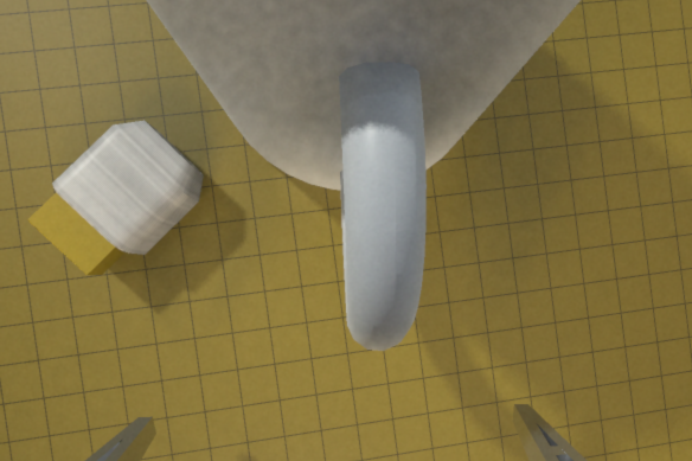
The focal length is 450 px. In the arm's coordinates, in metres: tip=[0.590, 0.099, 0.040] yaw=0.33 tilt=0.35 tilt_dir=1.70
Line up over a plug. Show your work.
Plug: pixel (119, 197)
Where the gripper would land: (336, 392)
Gap right in the picture ≈ -0.049 m
Gap up in the picture ≈ 0.054 m
Picture right, in the arm's axes = (cos(yaw), sin(yaw)) = (cos(0.33), sin(0.33)) = (0.946, 0.324)
Picture up, in the arm's axes = (-sin(yaw), cos(yaw)) = (-0.324, 0.946)
Move = gap right * picture right + gap up * picture up = -0.049 * (0.946, 0.324) + 0.054 * (-0.324, 0.946) = (-0.064, 0.035) m
New position = tip + move = (0.590, 0.099) + (-0.064, 0.035) = (0.526, 0.134) m
Length of the move = sqrt((-0.064)^2 + 0.035^2) = 0.073 m
Lined up already (within 0.02 m)? 0.073 >= 0.02, so no
